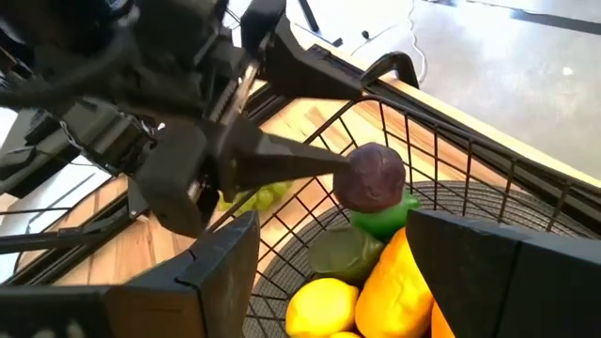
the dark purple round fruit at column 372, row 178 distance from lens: 24.9 cm
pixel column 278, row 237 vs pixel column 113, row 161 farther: pixel column 113, row 161
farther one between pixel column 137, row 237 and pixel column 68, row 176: pixel column 68, row 176
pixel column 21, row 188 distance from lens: 75.1 cm
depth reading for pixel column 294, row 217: 38.4 cm
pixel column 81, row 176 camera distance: 71.8 cm
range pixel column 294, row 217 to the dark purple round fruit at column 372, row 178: 16.0 cm
